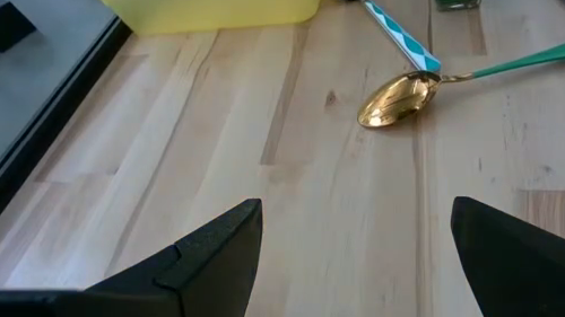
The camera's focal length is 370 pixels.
**State the gripper-frame displacement from the fingertips to the teal patterned handle at x=383, y=15.
A: left 4 cm, up 6 cm and forward 27 cm
B: right 4 cm, down 6 cm and forward 27 cm
C: left 4 cm, down 6 cm and forward 27 cm
D: right 4 cm, up 6 cm and forward 27 cm**
D

